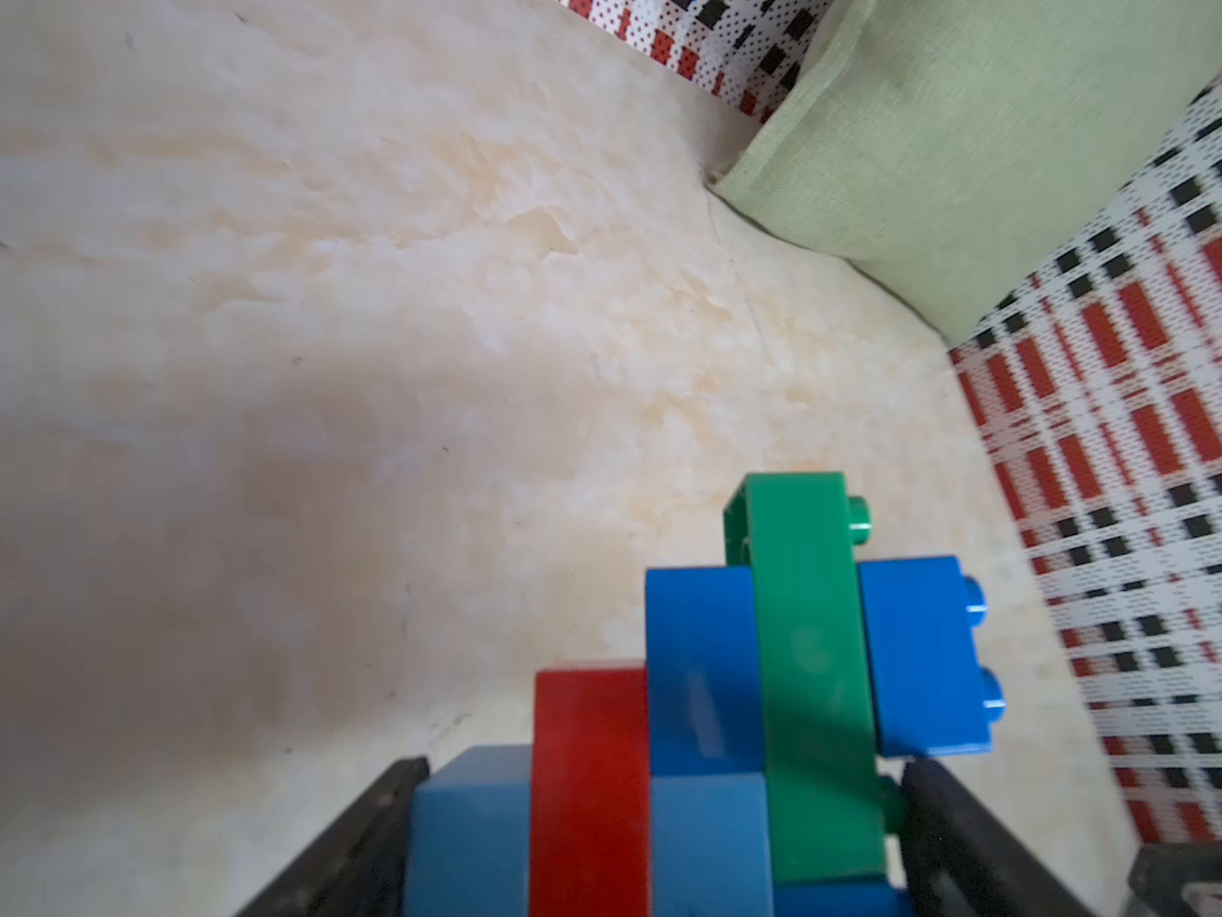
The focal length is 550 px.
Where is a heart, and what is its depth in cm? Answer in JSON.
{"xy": [706, 675], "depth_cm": 8.6}
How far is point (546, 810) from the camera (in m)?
0.079
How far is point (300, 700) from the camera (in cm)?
16.7
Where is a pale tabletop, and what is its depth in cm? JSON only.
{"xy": [299, 338], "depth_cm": 20.0}
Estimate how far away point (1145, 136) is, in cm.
45.4
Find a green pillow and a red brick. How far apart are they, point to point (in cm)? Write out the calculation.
Green pillow: at (972, 151), depth: about 39.1 cm
Red brick: at (588, 799), depth: about 7.9 cm
Difference in the image plane: about 35.2 cm
Depth difference = 39.1 - 7.9 = 31.2 cm
Distance = sqrt(difference in the image plane^2 + depth difference^2) = sqrt(35.2^2 + 31.2^2) = 47.0 cm
